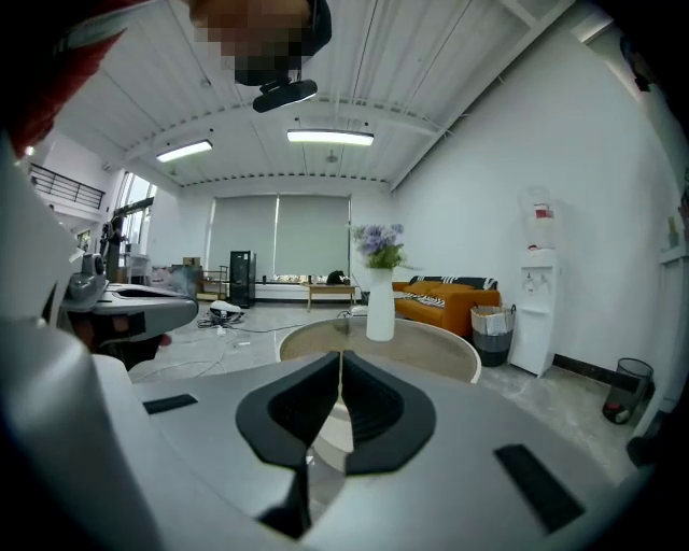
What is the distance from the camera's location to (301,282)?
142.90 inches

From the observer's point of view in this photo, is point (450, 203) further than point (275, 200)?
No

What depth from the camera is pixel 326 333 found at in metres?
0.591

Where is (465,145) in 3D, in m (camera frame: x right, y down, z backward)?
(1.547, -1.639, -1.415)

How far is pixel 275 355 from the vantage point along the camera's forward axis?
1.177 meters

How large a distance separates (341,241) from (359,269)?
2.469 ft

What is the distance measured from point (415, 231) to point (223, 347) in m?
3.246

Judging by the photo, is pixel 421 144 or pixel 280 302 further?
pixel 280 302

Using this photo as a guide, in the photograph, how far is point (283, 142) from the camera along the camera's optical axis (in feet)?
7.331

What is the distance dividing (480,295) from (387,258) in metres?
1.326

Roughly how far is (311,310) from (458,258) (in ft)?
7.992

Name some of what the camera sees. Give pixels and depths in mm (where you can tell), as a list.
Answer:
- orange sofa (453,301): 1172 mm
- water dispenser (536,290)
- bin (492,329)
- vase (380,306): 501 mm
- table (425,345): 448 mm

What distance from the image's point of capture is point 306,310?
2820mm

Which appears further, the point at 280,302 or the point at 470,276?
the point at 280,302

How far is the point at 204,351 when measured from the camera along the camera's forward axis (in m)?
1.058

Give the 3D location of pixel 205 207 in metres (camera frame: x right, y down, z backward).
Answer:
(-3.382, -1.720, -3.154)

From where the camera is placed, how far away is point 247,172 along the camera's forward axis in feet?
9.785

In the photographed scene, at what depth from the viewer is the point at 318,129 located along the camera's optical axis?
5.508 feet
